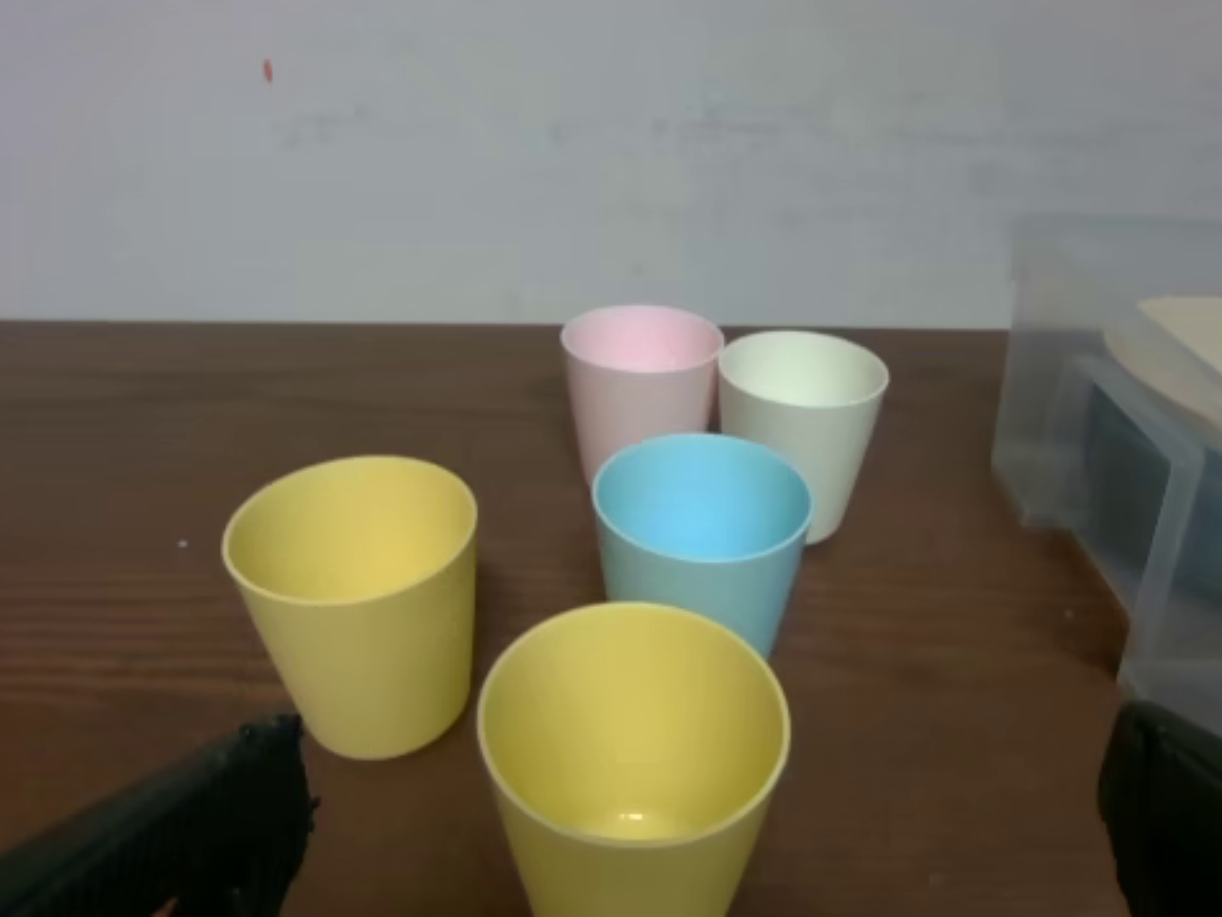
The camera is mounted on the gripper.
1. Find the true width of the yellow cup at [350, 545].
Approx. 7 cm
